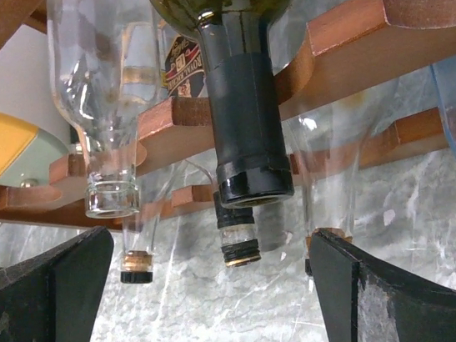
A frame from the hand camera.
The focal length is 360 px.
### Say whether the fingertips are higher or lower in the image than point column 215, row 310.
higher

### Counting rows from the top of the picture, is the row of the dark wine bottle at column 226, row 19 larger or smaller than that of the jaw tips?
smaller

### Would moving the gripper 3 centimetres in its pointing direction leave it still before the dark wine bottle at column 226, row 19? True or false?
true

